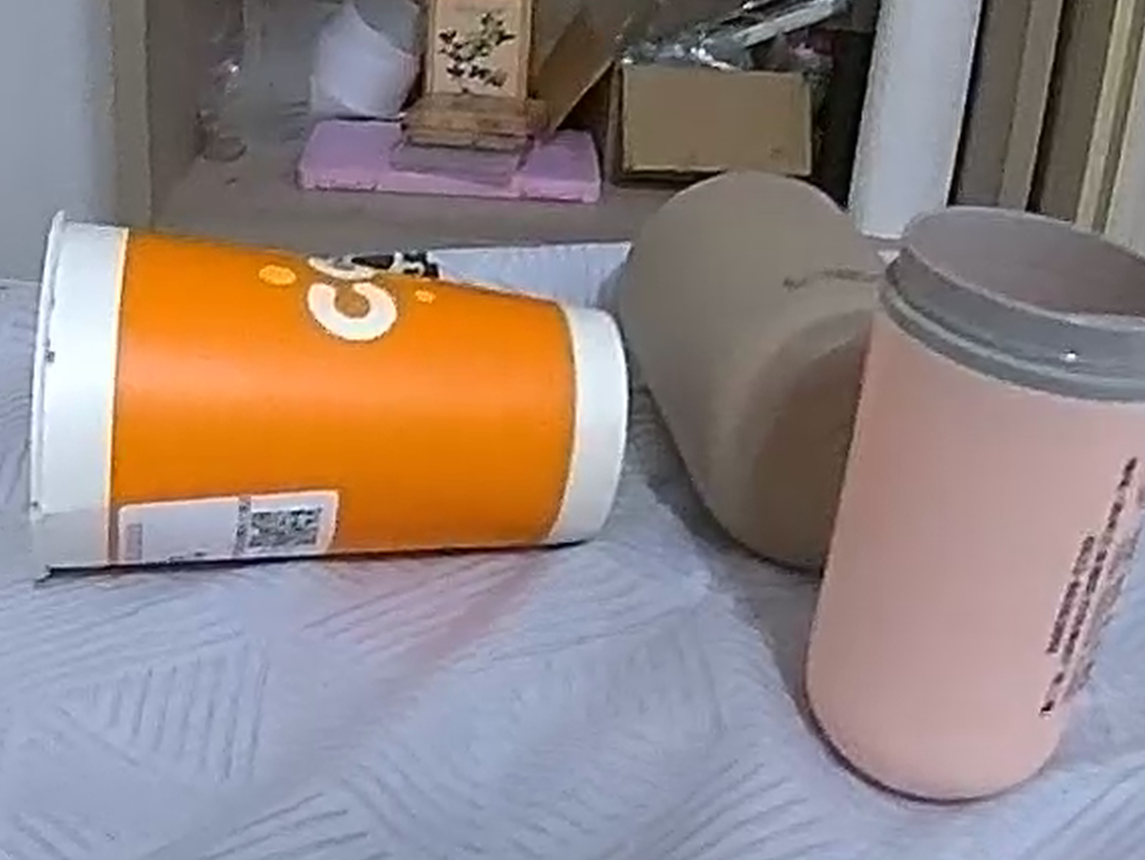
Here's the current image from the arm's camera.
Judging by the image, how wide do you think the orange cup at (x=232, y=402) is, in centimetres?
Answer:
roughly 6.7 centimetres
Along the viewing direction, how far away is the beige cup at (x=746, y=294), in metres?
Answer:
Estimated at 0.357 metres.
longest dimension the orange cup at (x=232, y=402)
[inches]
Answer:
5.3 inches end to end.
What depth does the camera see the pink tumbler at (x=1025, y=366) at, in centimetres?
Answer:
24.1 centimetres from the camera.
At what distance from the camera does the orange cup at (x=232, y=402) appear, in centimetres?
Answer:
Somewhere near 32.0 centimetres.
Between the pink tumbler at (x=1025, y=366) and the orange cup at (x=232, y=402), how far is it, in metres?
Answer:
About 0.166 metres, straight-line.
